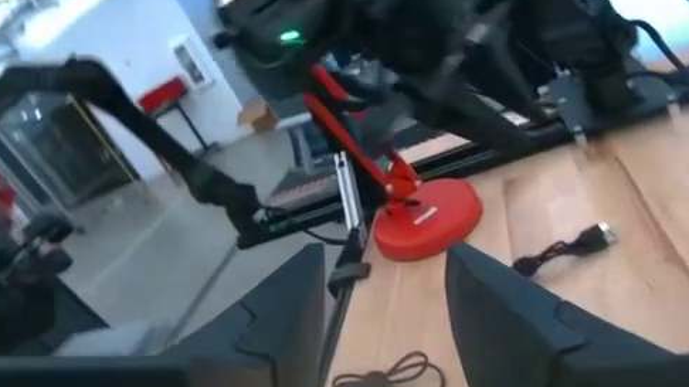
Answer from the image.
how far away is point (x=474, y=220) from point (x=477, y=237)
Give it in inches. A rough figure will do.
1 inch
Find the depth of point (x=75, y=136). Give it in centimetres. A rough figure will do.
529 centimetres
